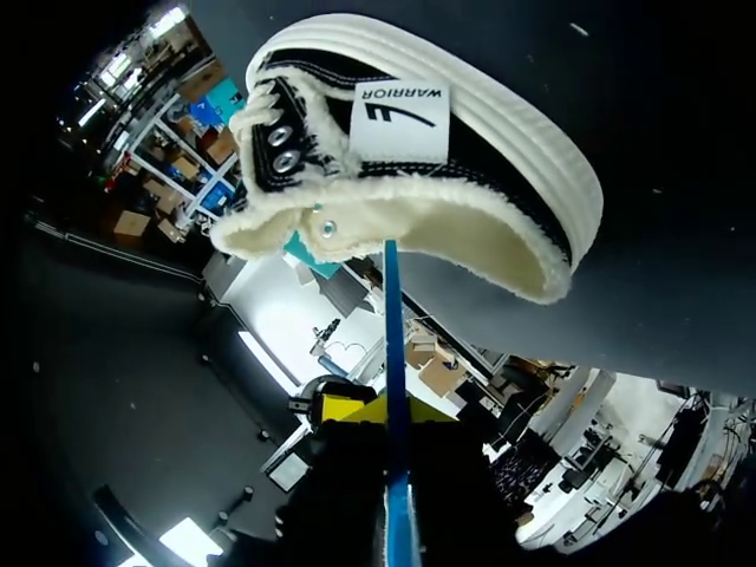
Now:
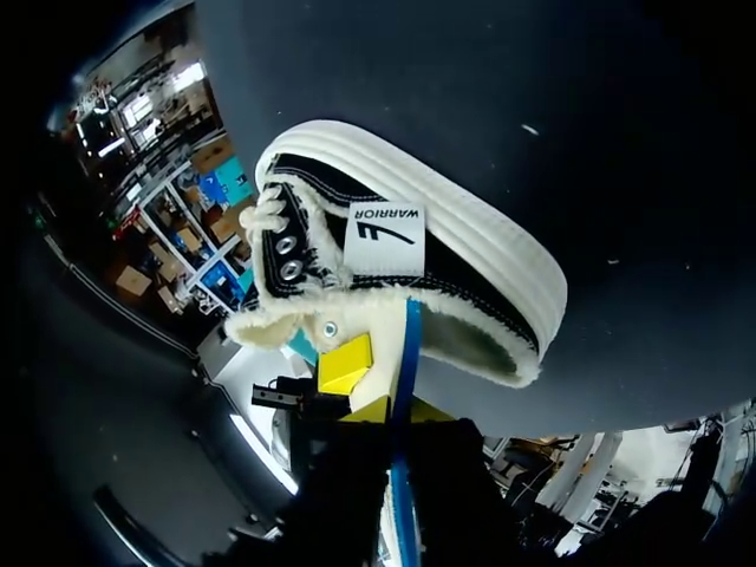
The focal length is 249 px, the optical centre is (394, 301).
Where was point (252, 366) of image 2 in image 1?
[259, 282]
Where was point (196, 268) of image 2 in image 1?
[195, 194]
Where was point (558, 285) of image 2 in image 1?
[594, 195]
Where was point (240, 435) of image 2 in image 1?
[248, 350]
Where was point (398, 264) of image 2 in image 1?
[416, 149]
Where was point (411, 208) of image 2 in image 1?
[433, 88]
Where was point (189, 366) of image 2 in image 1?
[195, 291]
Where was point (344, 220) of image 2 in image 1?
[349, 103]
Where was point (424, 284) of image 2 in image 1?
[447, 172]
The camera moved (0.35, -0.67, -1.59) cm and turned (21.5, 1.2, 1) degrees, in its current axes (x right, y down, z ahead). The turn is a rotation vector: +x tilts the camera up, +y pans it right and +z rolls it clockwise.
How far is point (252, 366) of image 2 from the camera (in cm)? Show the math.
Match in image 1: (259, 282)
Lens distortion: too large to triangulate
Depth ≈ 348.7 cm
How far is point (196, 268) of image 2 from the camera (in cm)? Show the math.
Match in image 1: (195, 194)
Lens distortion: too large to triangulate
Depth ≈ 215.8 cm
